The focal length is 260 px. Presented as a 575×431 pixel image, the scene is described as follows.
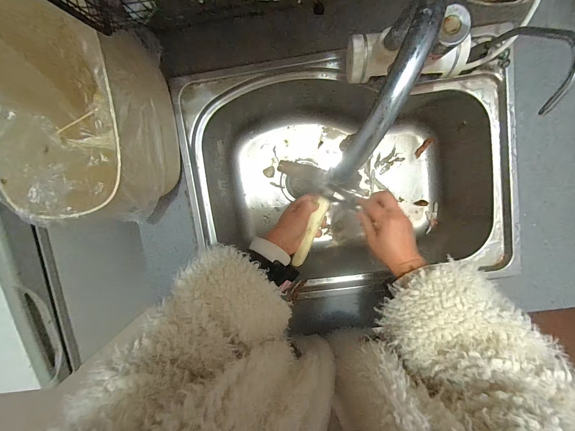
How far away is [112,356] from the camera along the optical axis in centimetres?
27.1

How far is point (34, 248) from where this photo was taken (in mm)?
483

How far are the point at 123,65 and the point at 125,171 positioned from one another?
134mm

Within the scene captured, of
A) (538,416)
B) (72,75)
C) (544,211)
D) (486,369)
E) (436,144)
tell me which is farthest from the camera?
(436,144)

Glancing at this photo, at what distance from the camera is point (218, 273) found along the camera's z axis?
0.344 metres

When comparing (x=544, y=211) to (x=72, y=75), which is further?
(x=544, y=211)

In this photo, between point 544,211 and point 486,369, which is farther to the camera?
point 544,211

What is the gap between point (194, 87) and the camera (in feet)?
1.520

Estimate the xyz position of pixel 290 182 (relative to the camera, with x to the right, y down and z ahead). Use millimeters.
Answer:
(7, -83, 670)

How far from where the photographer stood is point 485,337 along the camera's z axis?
300 millimetres

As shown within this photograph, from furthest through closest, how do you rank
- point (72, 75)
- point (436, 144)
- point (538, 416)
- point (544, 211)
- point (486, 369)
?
point (436, 144), point (544, 211), point (72, 75), point (486, 369), point (538, 416)

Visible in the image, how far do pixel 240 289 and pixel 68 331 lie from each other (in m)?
0.443

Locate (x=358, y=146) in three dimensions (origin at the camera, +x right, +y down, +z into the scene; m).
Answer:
(0.060, -0.058, 0.223)

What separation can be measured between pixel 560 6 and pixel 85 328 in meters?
1.036

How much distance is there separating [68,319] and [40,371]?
90 mm

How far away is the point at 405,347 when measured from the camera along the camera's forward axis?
34.1 centimetres

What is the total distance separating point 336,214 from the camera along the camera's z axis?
0.677 meters

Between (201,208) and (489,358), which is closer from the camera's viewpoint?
(489,358)

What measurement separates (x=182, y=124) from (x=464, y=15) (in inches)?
16.85

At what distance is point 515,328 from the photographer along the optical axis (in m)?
0.300

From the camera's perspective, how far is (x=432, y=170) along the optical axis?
627 millimetres

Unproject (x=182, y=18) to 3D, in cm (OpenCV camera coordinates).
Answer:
(-15.1, -28.5, 38.2)

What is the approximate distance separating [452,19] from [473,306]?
0.332m
